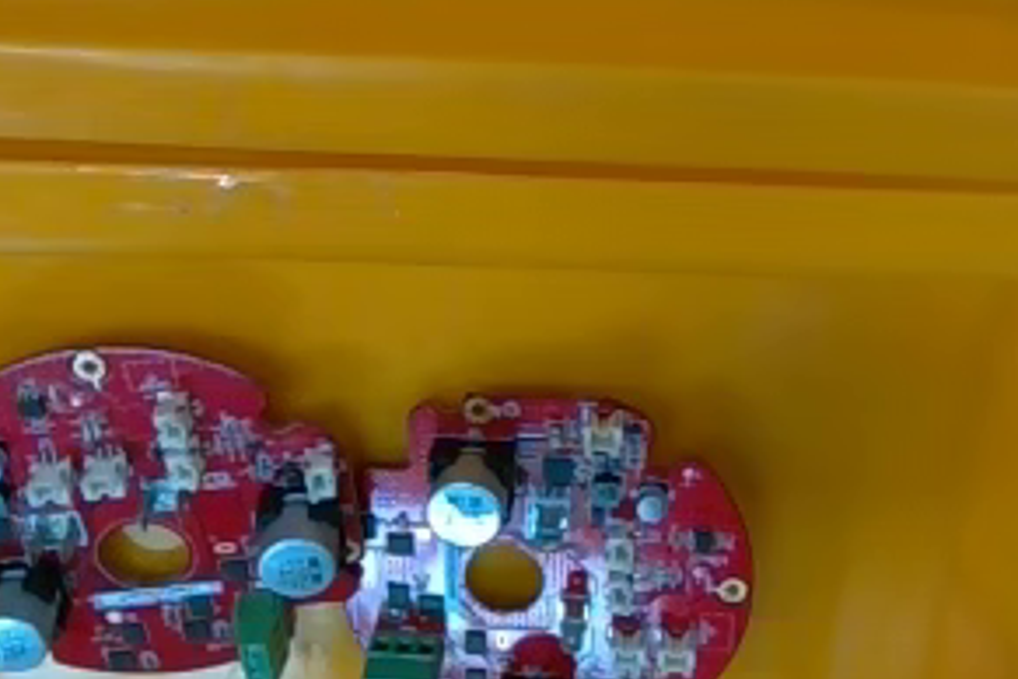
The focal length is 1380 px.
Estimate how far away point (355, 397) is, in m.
0.288
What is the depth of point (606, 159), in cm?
20.7
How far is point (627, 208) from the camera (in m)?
0.209
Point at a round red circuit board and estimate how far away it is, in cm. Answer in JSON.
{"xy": [627, 579], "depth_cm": 29.6}
